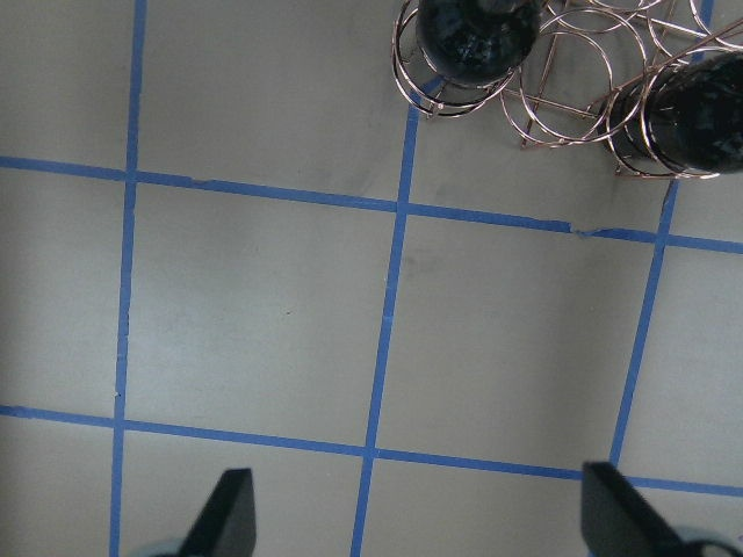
**Question:** Would moving the gripper 50 cm in its pointing direction leave it still before the basket at <556, 70>? (Y/N)
**Answer:** N

**Question:** How far laterally do the gripper fingers have to travel to be aligned with the basket at <556, 70>?
**Answer:** right: 14.4 cm

**Question:** by how far is the basket at <556, 70> above or below the gripper axis in the wrist cam image
**Answer:** up: 20.9 cm

